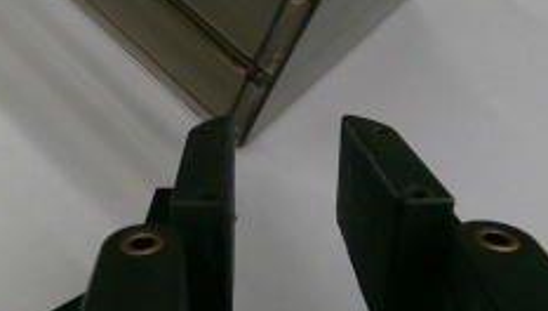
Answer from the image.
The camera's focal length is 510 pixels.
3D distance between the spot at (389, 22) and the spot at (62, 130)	14.9 cm
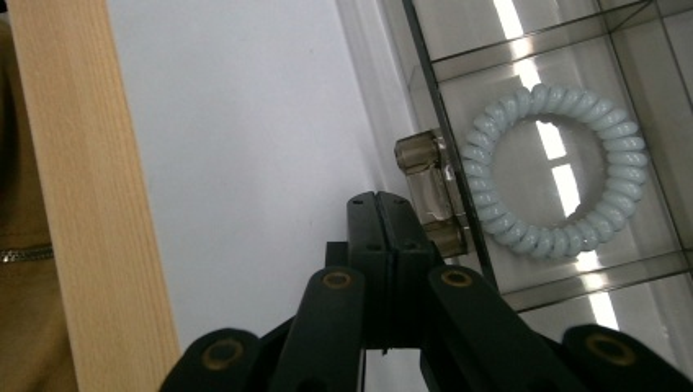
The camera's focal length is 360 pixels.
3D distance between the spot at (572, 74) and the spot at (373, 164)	7.1 cm
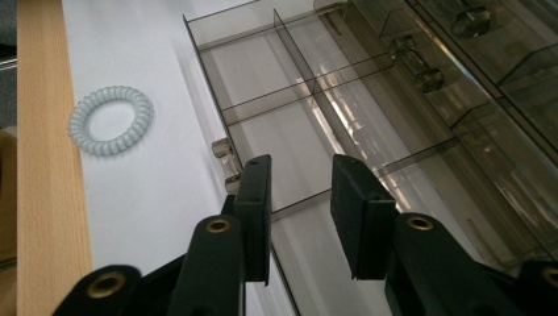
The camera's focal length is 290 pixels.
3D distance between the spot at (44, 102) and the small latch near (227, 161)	16.9 cm
